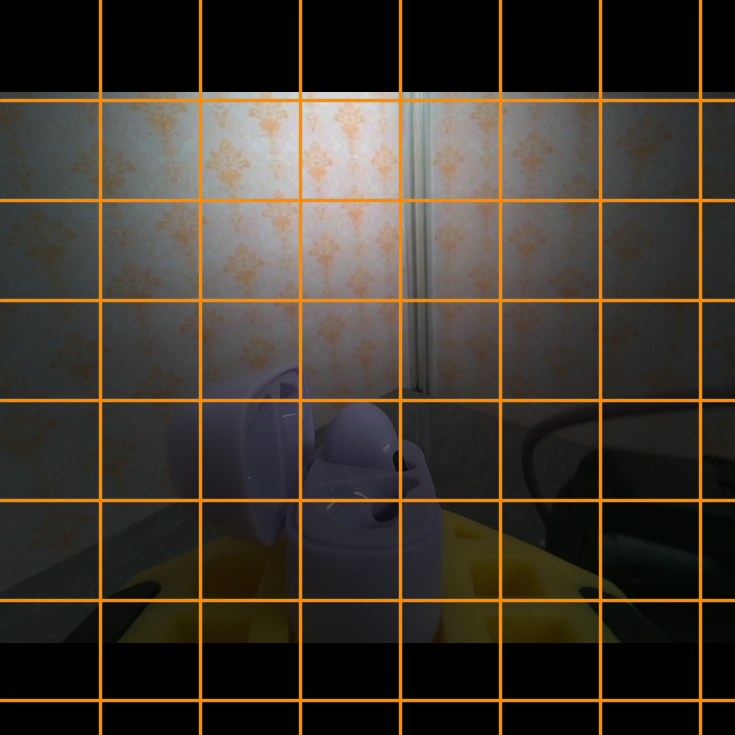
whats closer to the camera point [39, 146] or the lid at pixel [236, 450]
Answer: It looks like the lid at pixel [236, 450] is nearer.
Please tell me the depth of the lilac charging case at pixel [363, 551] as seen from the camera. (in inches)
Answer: It's about 2.0 inches away.
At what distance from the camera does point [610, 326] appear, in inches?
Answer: It's roughly 25.3 inches from the lens.
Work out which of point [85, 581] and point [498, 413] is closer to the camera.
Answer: Point [85, 581].
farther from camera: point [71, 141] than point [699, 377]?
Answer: Nope.
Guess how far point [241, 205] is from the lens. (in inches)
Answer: 22.8 inches.
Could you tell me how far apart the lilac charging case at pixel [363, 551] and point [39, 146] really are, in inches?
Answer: I get 20.9 inches.
